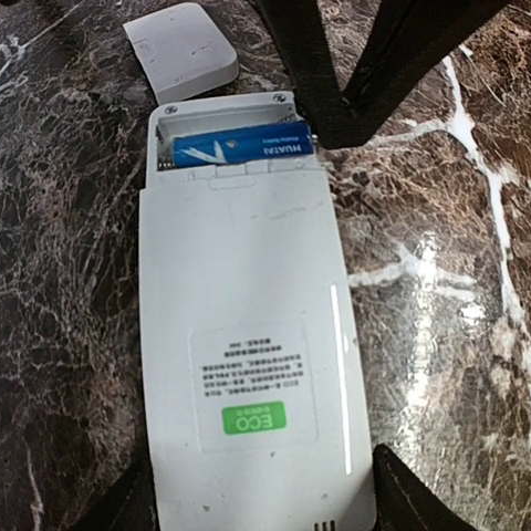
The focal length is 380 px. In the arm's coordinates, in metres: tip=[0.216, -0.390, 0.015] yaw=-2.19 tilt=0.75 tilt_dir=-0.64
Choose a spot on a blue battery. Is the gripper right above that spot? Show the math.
Blue battery: pixel (288, 138)
Going straight down, the gripper lands at: (267, 468)
Gap right in the picture ≈ 0.007 m
Gap up in the picture ≈ 0.091 m
Picture right, in the arm's axes = (cos(yaw), sin(yaw)) = (cos(-2.19), sin(-2.19)) = (-0.580, -0.814)
Picture up, in the arm's axes = (-sin(yaw), cos(yaw)) = (0.814, -0.580)
Move = gap right * picture right + gap up * picture up = 0.007 * (-0.580, -0.814) + 0.091 * (0.814, -0.580) = (0.070, -0.058) m
New position = tip + move = (0.216, -0.390) + (0.070, -0.058) = (0.286, -0.448) m
Length of the move = sqrt(0.070^2 + (-0.058)^2) = 0.091 m
Lined up (within 0.02 m)? 0.091 >= 0.02, so no
